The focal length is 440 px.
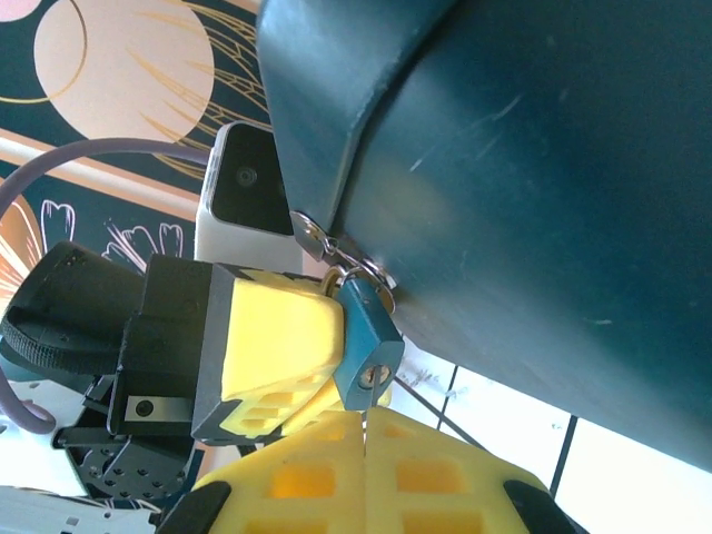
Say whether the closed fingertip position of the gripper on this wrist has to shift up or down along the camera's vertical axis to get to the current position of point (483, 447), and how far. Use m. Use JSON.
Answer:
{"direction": "down", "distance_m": 0.055}

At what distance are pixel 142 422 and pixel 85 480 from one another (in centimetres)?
13.9

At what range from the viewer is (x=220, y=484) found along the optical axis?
0.209ft

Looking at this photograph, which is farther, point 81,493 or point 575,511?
point 81,493

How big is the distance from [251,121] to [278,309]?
25.92 inches

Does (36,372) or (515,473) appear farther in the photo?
(36,372)

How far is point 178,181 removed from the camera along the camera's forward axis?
0.687 metres

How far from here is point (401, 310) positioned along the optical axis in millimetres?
122

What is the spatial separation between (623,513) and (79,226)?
2.414 feet

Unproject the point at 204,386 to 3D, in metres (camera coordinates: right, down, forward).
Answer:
(-0.047, 0.036, 0.136)

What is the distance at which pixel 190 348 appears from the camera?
168 millimetres

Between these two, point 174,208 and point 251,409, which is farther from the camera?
point 174,208

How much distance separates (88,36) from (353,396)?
76.9 cm

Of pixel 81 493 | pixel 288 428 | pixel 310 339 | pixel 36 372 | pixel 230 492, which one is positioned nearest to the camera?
pixel 230 492

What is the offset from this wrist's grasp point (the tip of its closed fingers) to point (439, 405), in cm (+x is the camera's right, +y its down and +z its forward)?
(5.1, 4.9, 18.2)

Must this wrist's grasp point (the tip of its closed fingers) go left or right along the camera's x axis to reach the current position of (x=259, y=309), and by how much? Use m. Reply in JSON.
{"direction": "left", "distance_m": 0.028}

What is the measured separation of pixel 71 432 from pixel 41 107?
0.593 m

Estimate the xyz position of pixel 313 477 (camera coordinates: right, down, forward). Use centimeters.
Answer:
(-0.7, 3.4, 7.2)

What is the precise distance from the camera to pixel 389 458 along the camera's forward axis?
69 millimetres

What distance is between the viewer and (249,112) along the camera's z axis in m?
0.709

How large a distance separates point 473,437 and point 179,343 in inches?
6.17

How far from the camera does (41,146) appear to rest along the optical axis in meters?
0.641

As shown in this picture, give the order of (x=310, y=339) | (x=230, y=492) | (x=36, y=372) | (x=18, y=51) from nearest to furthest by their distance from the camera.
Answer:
(x=230, y=492) → (x=310, y=339) → (x=36, y=372) → (x=18, y=51)

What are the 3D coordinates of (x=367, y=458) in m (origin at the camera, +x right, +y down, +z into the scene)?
(0.002, 0.030, 0.069)

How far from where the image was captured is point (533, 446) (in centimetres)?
18.9

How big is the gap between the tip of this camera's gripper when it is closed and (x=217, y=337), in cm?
6.0

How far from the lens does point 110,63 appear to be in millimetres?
657
